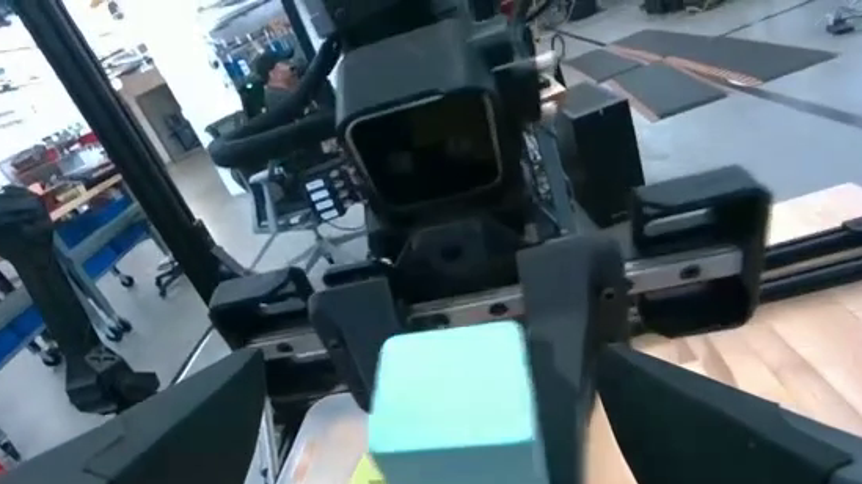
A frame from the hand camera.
In the tool frame, the block @ column 454, row 437 is offset from the fingertips by 0.1 cm right, 0.3 cm down and 2.2 cm back.
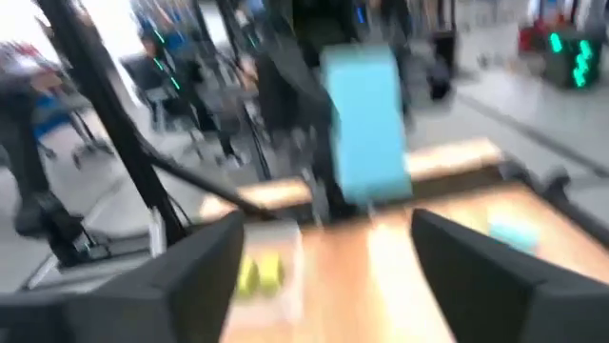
In the tool frame, the teal block @ column 360, row 79 is offset from the fingertips by 1.6 cm right, 4.4 cm up and 5.5 cm forward.
